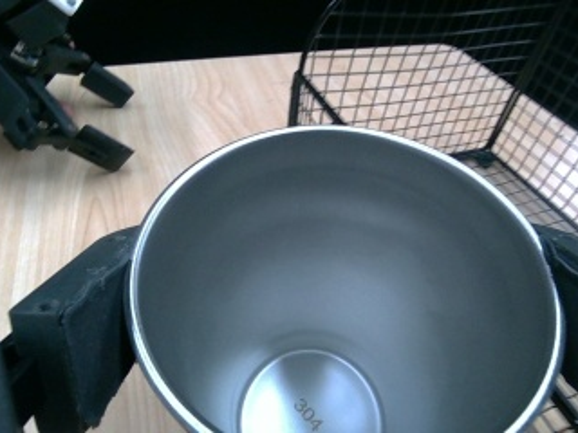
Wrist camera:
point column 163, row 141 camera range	34.1 centimetres
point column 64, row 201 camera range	28.4 centimetres
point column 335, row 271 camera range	13.0 centimetres
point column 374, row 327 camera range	12.9 centimetres
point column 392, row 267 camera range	12.0 centimetres
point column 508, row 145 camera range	37.2 centimetres
